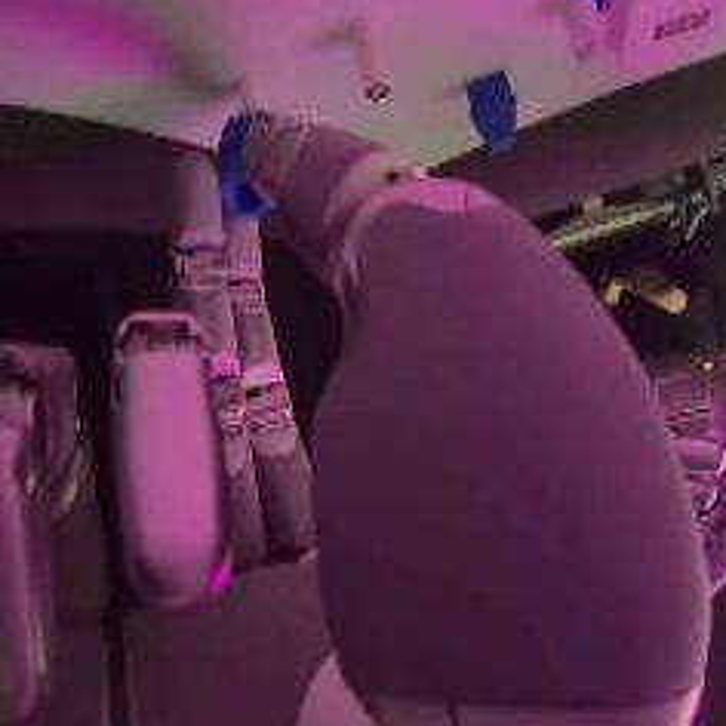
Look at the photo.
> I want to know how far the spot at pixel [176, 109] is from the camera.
122mm
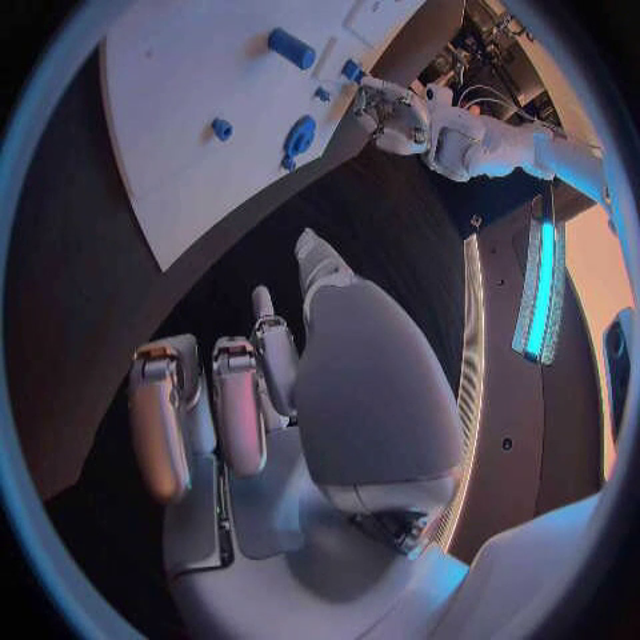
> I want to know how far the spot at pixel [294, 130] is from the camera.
201mm
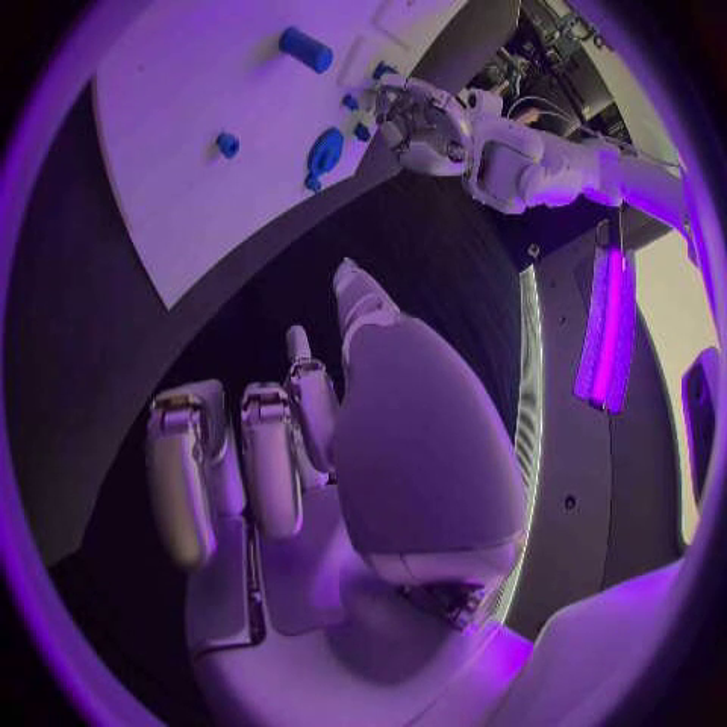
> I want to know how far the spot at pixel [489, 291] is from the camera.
1453mm
